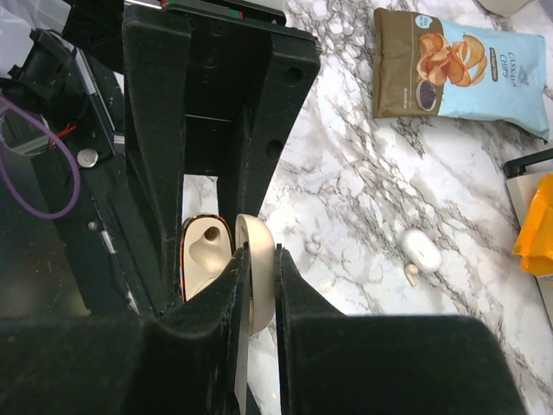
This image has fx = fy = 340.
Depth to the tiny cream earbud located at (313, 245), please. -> 49.0 cm
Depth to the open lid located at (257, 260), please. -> 13.9 cm
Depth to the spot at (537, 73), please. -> 53.7 cm
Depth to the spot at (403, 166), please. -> 51.9 cm
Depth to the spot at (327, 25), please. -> 55.9 cm
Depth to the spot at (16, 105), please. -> 40.9 cm
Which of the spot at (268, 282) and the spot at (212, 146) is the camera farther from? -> The spot at (212, 146)
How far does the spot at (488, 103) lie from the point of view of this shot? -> 48.6 cm
